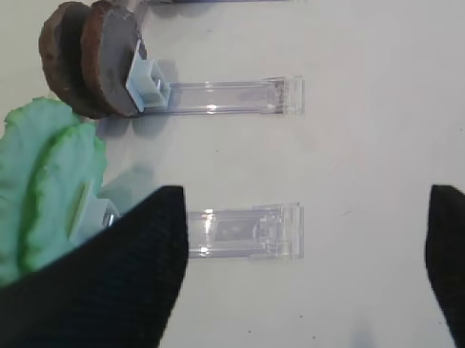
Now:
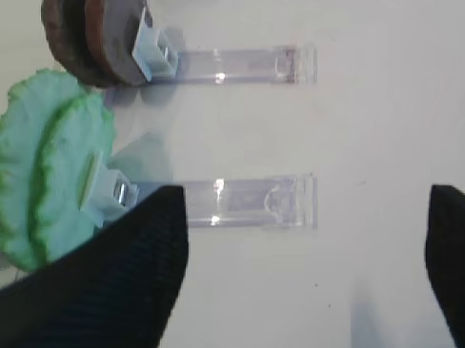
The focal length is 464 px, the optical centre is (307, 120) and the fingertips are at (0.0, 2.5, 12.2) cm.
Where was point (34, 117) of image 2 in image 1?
[29, 143]
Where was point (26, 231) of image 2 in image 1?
[15, 256]
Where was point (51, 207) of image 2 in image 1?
[42, 233]
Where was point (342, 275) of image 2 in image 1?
[330, 304]
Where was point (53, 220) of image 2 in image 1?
[43, 246]
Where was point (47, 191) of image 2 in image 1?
[38, 216]
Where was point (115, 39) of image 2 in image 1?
[110, 70]
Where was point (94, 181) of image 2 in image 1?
[84, 210]
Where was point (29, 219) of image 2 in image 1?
[19, 244]
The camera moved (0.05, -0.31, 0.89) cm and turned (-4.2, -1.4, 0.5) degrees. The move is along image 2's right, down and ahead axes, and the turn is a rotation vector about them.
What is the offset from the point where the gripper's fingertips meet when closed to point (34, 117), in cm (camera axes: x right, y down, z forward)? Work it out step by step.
In image 1: (29, 143)
Lens distortion: small
Corrected for the turn = (29, 143) rotated by (4.2, 1.4, -0.5) degrees = (45, 111)
Disparity in x = 45 - 34 = 11 px
Pixels from centre = 45 - 307 = -262 px
Depth = (focal length * move right - pixels from centre * move ahead) / disparity = (464 * 0.05 - (-262) * 0.89) / 11 = (23.2 - (-233.18)) / 11 = 256.38 / 11 = 23.3 cm
Right of the camera = (x - centre x) * depth / focal length = (34 - 307) * 23.3 / 464 = -13.7 cm
Down from the camera = (y - centre y) * depth / focal length = (117 - 120) * 23.3 / 464 = -0.2 cm
From the fingertips = (right, down, depth) - fingertips = (-13.7, -0.2, 23.3) - (0.0, 2.5, 12.2) = (-13.7, -2.7, 11.1) cm
Is that point where the fingertips would close? no
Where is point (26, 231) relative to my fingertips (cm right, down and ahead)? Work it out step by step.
In image 1: (15, 256)
Lens distortion: small
Corrected for the turn = (15, 256) rotated by (4.2, 1.4, -0.5) degrees = (37, 220)
Disparity in x = 37 - 26 = 11 px
Pixels from centre = 37 - 307 = -270 px
Depth = (focal length * move right - pixels from centre * move ahead) / disparity = (464 * 0.05 - (-270) * 0.89) / 11 = (23.2 - (-240.3)) / 11 = 263.5 / 11 = 24.0 cm
Right of the camera ≈ -14.4 cm
Down from the camera ≈ 5.7 cm
From the fingertips = (right, down, depth) - fingertips = (-14.4, 5.7, 24.0) - (0.0, 2.5, 12.2) = (-14.4, 3.2, 11.8) cm
Is that point where the fingertips would close? no
